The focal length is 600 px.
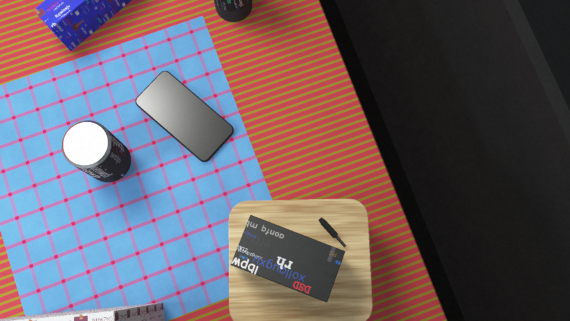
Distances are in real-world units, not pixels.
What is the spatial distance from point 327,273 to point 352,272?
87 mm

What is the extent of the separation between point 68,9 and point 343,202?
0.483 m

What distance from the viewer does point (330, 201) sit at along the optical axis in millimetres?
813

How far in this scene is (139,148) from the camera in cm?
92.5

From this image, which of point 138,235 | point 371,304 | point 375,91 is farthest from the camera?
point 375,91

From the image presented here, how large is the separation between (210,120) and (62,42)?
257mm

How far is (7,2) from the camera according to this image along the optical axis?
0.970 metres

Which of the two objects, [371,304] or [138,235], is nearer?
[371,304]

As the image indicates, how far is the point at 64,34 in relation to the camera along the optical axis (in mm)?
905

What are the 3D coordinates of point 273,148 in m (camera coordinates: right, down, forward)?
(-0.017, -0.018, 0.929)

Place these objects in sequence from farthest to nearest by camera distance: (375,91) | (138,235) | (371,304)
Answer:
(375,91), (138,235), (371,304)

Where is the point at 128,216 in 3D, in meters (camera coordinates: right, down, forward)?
(-0.235, 0.083, 0.904)

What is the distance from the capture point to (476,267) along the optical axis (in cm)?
131.9

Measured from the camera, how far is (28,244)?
893 millimetres

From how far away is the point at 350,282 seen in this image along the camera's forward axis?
792 millimetres

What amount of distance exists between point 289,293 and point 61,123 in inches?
17.50

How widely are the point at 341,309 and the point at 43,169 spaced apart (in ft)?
1.621

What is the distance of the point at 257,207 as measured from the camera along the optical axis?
2.655 ft

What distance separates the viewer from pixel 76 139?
80.1 cm

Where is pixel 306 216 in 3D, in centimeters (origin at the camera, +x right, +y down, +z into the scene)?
(2.9, 7.5, 80.8)

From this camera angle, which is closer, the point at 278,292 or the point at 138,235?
the point at 278,292

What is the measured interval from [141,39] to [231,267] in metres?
0.405
